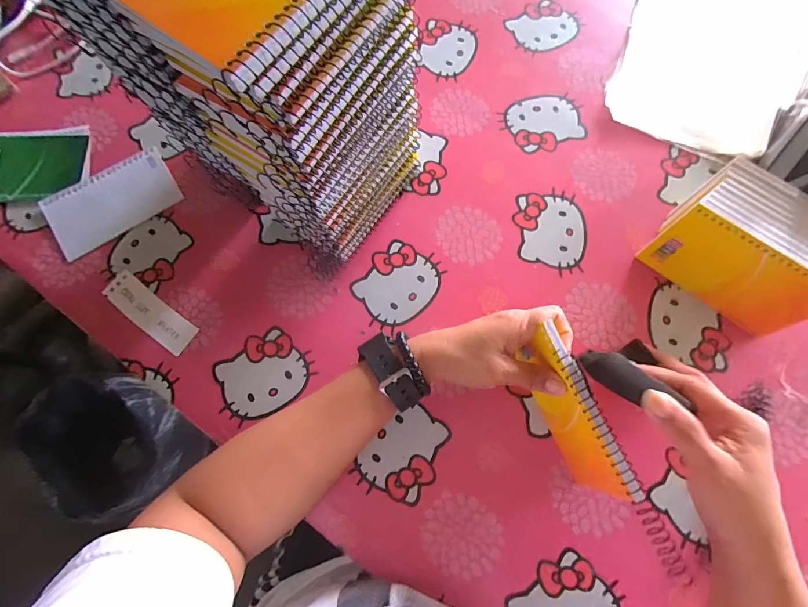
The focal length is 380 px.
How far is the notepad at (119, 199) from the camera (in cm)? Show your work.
Opposite edges: (52, 233), (171, 173)
Physical span ~ 14.2 cm
Span in pixels = sqrt((171 - 52)**2 + (233 - 173)**2) = 133 px
Distance = focal length * physical span / span in pixels = 380 * 14.2 / 133 = 40.6 cm
